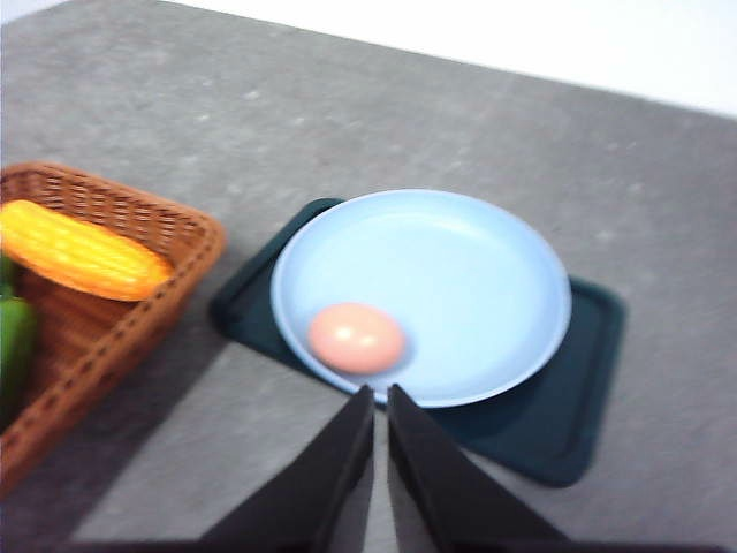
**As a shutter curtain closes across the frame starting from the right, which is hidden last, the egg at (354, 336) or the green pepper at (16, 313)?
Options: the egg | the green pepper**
the green pepper

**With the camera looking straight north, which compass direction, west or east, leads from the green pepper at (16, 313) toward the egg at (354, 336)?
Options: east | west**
east

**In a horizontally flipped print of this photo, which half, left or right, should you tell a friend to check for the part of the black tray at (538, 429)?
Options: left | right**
left

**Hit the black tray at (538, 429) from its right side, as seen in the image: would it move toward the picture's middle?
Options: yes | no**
yes

